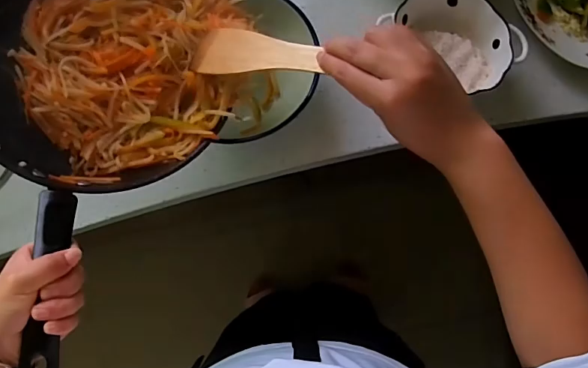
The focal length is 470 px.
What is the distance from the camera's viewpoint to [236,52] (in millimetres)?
407

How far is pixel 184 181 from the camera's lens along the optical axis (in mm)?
530

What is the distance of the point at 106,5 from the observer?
0.410 meters

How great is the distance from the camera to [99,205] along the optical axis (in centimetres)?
54.6

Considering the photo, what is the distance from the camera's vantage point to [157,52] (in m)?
0.429

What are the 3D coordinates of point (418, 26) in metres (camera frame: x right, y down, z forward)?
(0.145, -0.182, 0.496)

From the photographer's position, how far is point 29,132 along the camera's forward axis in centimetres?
36.7

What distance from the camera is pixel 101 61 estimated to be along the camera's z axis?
39.9cm

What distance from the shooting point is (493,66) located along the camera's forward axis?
0.480 metres

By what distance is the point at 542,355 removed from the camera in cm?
29.2
